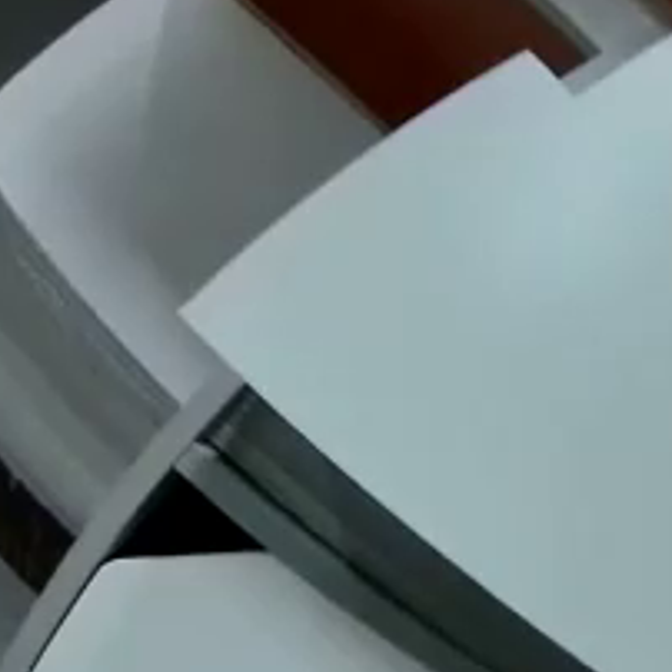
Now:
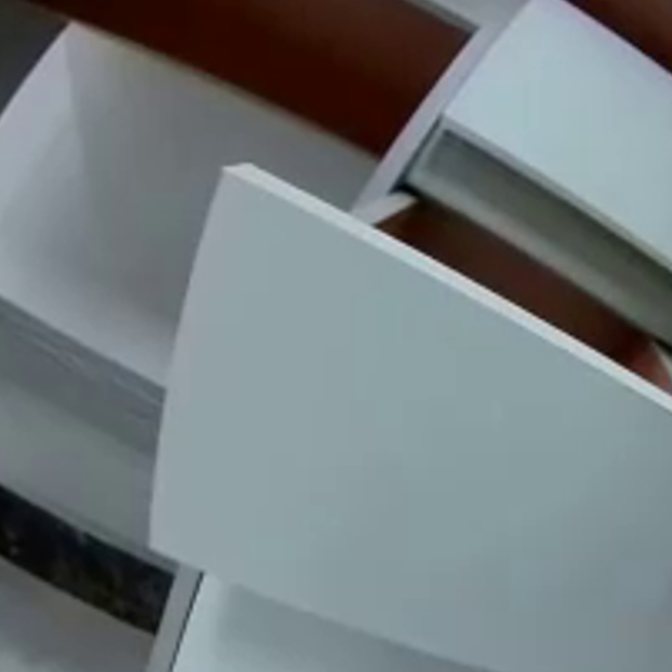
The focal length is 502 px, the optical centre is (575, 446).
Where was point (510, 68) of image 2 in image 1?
[629, 101]
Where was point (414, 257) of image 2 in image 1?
moved
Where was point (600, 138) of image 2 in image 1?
out of view
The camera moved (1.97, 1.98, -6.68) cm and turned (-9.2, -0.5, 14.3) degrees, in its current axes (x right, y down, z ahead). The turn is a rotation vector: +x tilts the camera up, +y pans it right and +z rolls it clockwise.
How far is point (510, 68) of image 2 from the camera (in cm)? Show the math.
In image 1: (629, 101)
Lens distortion: too large to triangulate
Depth: about 24.4 cm
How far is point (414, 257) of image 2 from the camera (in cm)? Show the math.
In image 1: it moved, so can't triangulate
Depth: about 9.9 cm
